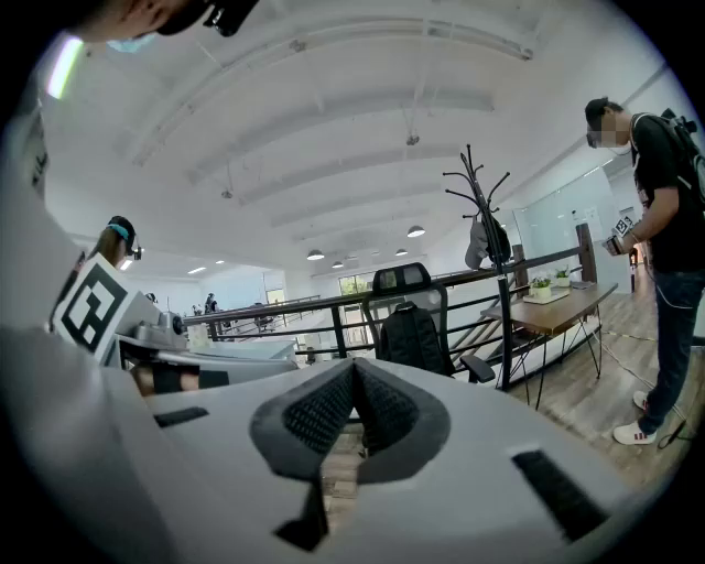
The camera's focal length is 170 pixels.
Q1. Quick one: the spot at (458,164) or the bag at (412,335), which is farther out from the camera?
A1. the spot at (458,164)

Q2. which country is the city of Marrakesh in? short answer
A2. Morocco

Q3. Give me the direct distance from the bag at (412,335) to the spot at (458,164). I need it in feet. No need to be exact.
A3. 14 feet

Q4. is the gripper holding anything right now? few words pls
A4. No, nothing

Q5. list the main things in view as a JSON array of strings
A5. ["coat rack", "office chair", "black backpack", "table", "potted plants", "railing", "man in black cap", "person with ponytail", "black and white marker", "ceiling lights"]

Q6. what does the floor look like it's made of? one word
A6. Wood

Q7. Looking at this photo, what's the depth of the spot at (407,186) in feet? No need to be exact.
A7. 13 feet

